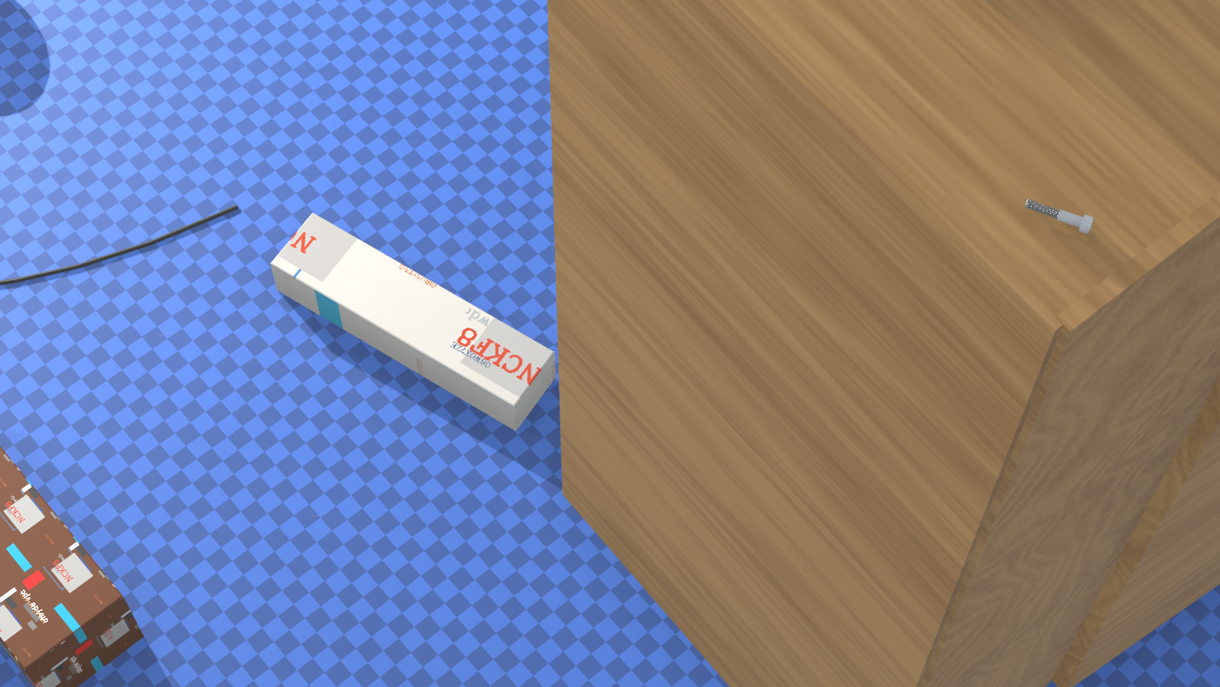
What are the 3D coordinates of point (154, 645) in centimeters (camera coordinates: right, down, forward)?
(-28.2, 18.7, 136.3)

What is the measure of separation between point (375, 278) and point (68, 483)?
23.7cm

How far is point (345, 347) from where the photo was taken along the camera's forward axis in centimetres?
146.2

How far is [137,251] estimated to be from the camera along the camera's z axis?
4.907 ft

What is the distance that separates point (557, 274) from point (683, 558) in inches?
8.24

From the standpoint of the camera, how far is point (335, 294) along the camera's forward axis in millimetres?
1438

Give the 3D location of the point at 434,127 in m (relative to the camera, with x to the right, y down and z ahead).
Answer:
(-0.123, -0.151, 1.544)

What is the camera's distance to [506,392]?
140.5cm

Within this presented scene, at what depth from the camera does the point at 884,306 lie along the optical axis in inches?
33.53

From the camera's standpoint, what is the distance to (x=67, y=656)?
1310 mm

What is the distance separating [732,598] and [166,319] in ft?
1.512

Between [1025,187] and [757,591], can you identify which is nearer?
[1025,187]

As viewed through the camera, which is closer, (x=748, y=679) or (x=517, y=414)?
(x=748, y=679)

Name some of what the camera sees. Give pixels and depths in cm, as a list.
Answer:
- bolt (1062, 215): 76.7 cm

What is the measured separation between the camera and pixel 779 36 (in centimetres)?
80.8

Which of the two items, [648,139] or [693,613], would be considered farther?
[693,613]

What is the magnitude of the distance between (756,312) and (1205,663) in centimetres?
54.5

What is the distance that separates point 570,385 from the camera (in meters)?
1.259
